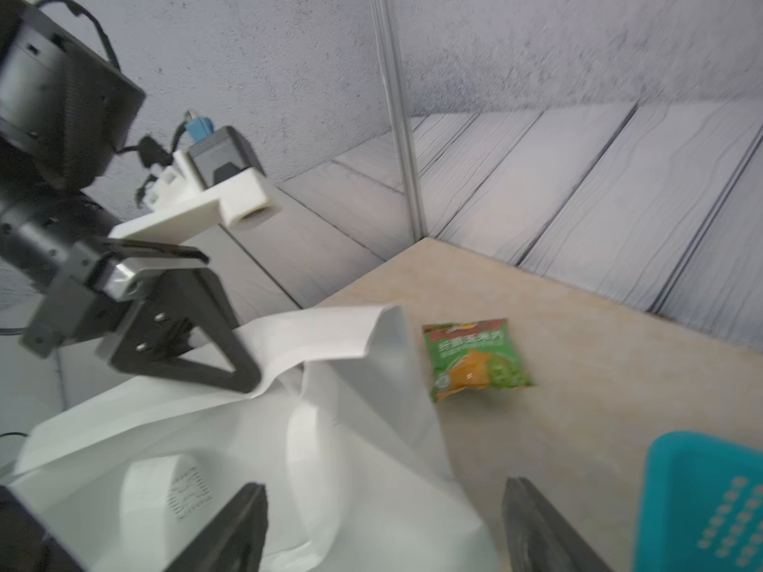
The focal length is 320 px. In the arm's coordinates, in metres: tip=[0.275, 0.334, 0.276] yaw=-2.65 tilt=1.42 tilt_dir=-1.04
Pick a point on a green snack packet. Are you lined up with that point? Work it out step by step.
Green snack packet: pixel (471, 350)
Going straight down, the gripper lands: below the picture
Offset right in the picture ~ 0.072 m
Offset up in the picture ~ 0.261 m
Picture right, in the arm's axes = (cos(yaw), sin(yaw)) = (cos(-2.65), sin(-2.65)) = (-0.882, -0.472)
Picture up, in the arm's axes = (-sin(yaw), cos(yaw)) = (0.472, -0.882)
Move = offset right * picture right + offset up * picture up = 0.072 * (-0.882, -0.472) + 0.261 * (0.472, -0.882) = (0.060, -0.264) m
New position = tip + move = (0.275, 0.334) + (0.060, -0.264) = (0.335, 0.070) m
Distance to move = sqrt(0.060**2 + (-0.264)**2) = 0.271 m
Lined up (within 0.02 m)? 0.271 >= 0.02, so no
